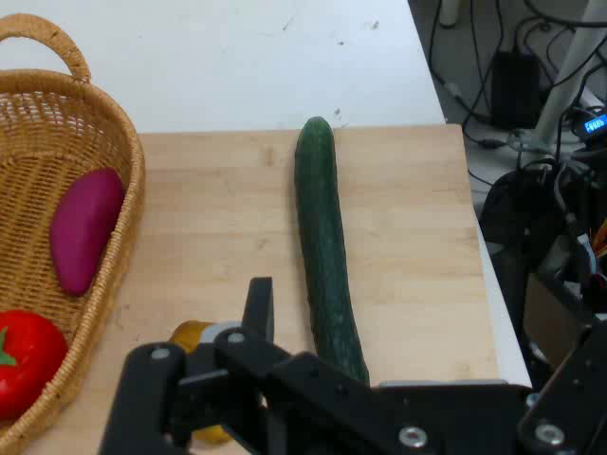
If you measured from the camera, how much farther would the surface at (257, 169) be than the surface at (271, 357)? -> roughly 41.3 cm
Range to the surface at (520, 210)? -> roughly 98.7 cm
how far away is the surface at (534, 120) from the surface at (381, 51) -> roughly 75.7 cm
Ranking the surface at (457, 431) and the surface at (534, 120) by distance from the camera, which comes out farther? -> the surface at (534, 120)
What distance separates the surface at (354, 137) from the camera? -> roughly 55.6 cm
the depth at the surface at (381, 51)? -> roughly 62.5 cm
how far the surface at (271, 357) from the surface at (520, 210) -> roughly 94.1 cm
